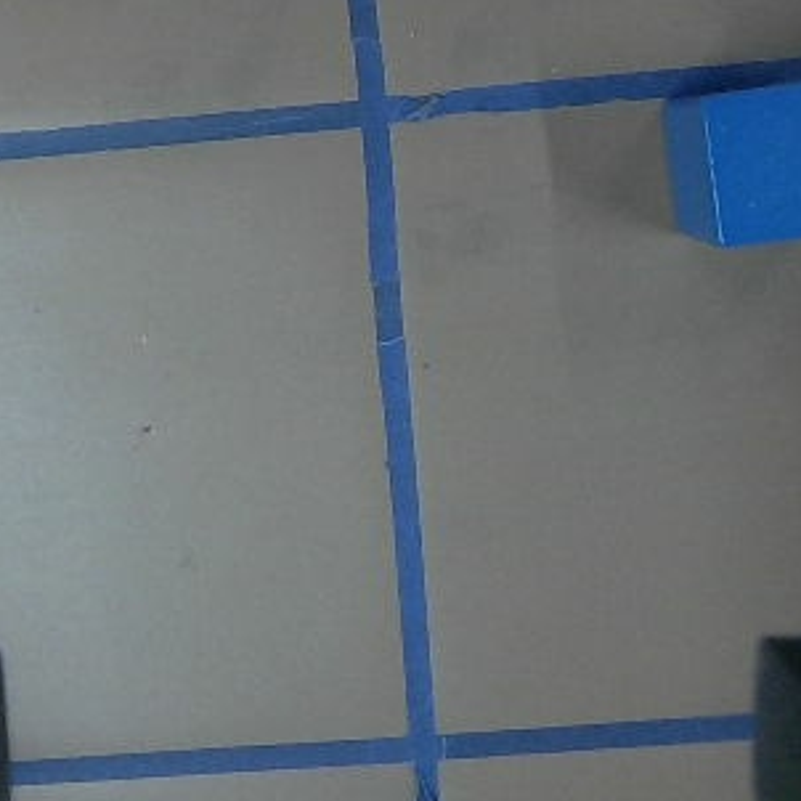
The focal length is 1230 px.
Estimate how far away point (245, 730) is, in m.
0.467
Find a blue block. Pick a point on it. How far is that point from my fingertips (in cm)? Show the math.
Where the fingertips would meet: at (371, 672), depth ~ 16.0 cm
Blue block: at (767, 163), depth ~ 39.3 cm
Forward = object depth - fingertip depth = 39.3 - 16.0 = 23.3 cm
Right of the fingertips ~ 14.3 cm
Down from the fingertips ~ -7.8 cm
Straight-line distance = sqrt(forward**2 + right**2 + down**2) = sqrt(23.3**2 + 14.3**2 + (-7.8)**2) = 28.4 cm
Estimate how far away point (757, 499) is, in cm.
45.1
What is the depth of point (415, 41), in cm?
44.3
